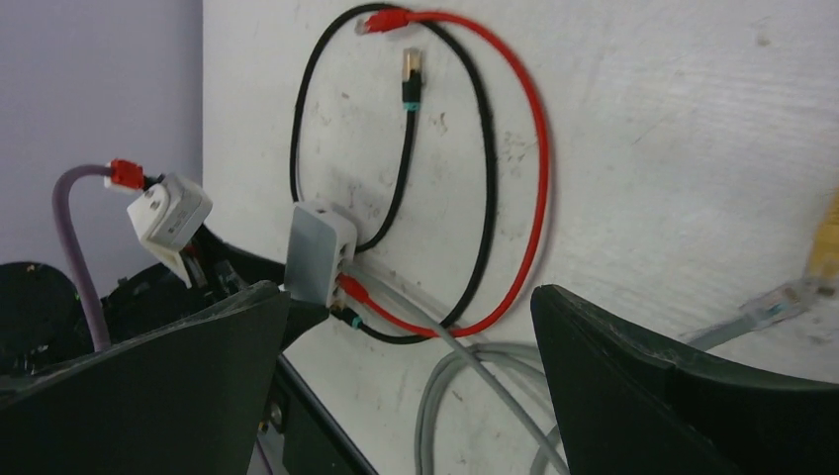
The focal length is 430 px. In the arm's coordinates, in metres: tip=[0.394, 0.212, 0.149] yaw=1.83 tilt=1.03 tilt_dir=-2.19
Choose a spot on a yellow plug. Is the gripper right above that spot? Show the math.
Yellow plug: at (822, 262)
Where the gripper would land: (588, 243)
Error right in the image ≈ 0.098 m
Error up in the image ≈ 0.005 m (measured in the arm's xy plane; from this camera angle, the point appears below the landing spot)
Image right, in the arm's axes = (cos(yaw), sin(yaw)) = (cos(1.83), sin(1.83)) = (-0.256, 0.967)
Image up, in the arm's axes = (-sin(yaw), cos(yaw)) = (-0.967, -0.256)
Move = error right × image right + error up × image up = 0.098 × (-0.256, 0.967) + 0.005 × (-0.967, -0.256) = (-0.030, 0.093) m
New position = tip + move = (0.394, 0.212) + (-0.030, 0.093) = (0.364, 0.305) m
Length of the move = √((-0.030)² + 0.093²) = 0.098 m
Lined up (within 0.02 m)? 0.098 ≥ 0.02, so no
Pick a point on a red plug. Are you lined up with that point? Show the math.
Red plug: at (127, 172)
Where the gripper would land: (588, 243)
Error right in the image ≈ -0.246 m
Error up in the image ≈ 0.039 m
Image right, in the arm's axes = (cos(yaw), sin(yaw)) = (cos(1.83), sin(1.83)) = (-0.256, 0.967)
Image up, in the arm's axes = (-sin(yaw), cos(yaw)) = (-0.967, -0.256)
Move = error right × image right + error up × image up = -0.246 × (-0.256, 0.967) + 0.039 × (-0.967, -0.256) = (0.025, -0.248) m
New position = tip + move = (0.394, 0.212) + (0.025, -0.248) = (0.419, -0.036) m
Length of the move = √(0.025² + (-0.248)²) = 0.249 m
Lined up (within 0.02 m)? 0.249 ≥ 0.02, so no
